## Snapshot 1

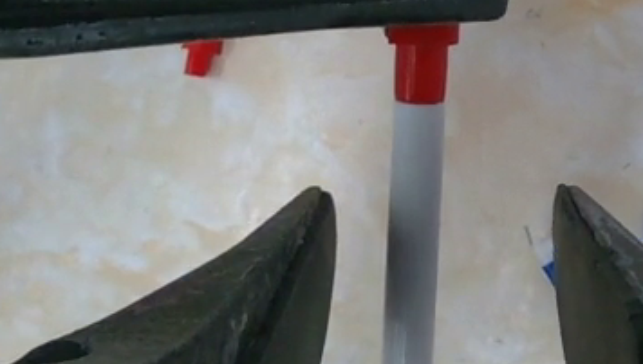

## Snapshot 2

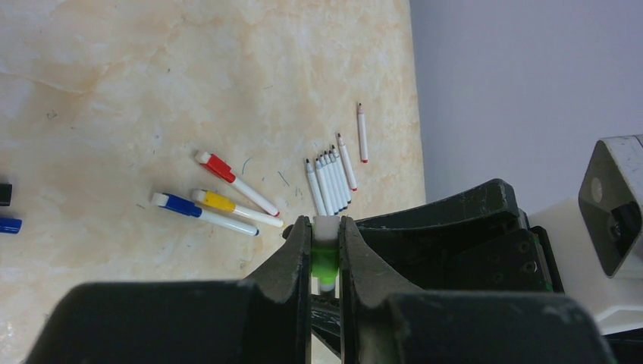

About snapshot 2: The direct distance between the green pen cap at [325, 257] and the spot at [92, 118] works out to 0.20 meters.
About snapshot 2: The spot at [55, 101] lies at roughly 0.21 meters from the camera.
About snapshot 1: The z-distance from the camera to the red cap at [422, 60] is 0.13 meters.
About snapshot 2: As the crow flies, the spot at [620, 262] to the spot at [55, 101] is 0.31 meters.
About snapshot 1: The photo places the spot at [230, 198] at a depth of 0.33 meters.
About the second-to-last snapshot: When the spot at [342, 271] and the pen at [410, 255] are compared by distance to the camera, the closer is the pen at [410, 255].
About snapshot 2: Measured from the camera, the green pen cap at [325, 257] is 0.13 meters away.
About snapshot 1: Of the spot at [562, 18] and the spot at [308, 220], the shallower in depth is the spot at [308, 220].
